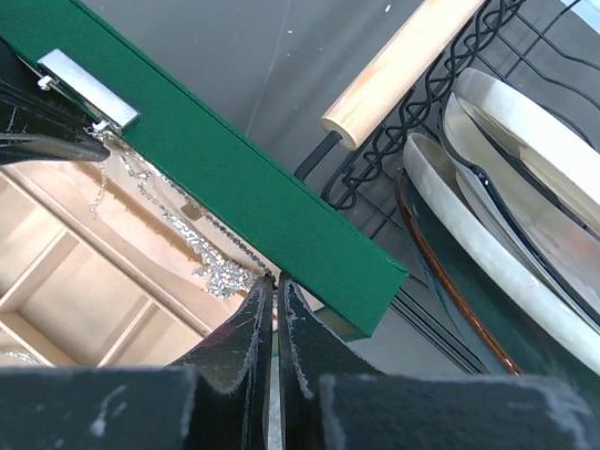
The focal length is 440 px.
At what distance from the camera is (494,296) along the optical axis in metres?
0.209

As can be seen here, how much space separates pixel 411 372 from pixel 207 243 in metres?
0.237

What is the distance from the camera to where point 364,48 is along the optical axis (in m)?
0.375

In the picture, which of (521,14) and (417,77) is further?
(521,14)

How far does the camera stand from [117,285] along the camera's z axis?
0.329 metres

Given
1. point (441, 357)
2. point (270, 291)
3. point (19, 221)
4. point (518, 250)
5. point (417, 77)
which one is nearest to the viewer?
point (270, 291)

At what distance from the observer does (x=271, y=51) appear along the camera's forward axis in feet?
1.195

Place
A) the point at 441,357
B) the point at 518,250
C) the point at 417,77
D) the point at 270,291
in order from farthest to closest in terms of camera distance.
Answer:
the point at 441,357 > the point at 518,250 > the point at 417,77 > the point at 270,291

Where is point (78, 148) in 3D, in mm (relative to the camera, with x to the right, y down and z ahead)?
(-85, -29, 162)

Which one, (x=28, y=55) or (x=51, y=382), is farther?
(x=28, y=55)

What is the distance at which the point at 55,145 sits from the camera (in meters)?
0.153

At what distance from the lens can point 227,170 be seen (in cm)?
14.2

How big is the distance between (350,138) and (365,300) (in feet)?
0.198

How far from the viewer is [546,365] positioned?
0.689ft

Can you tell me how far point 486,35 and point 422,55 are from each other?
0.268 m

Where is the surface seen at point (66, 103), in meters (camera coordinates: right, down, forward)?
(-0.085, -0.044, 0.154)

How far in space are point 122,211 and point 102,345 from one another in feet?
0.432

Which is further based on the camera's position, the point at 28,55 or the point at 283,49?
the point at 283,49

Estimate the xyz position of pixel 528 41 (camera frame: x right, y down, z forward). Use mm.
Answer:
(203, -163, 388)

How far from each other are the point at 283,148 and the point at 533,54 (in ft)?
0.784

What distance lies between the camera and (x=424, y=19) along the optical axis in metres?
0.168

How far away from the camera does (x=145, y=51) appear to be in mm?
351
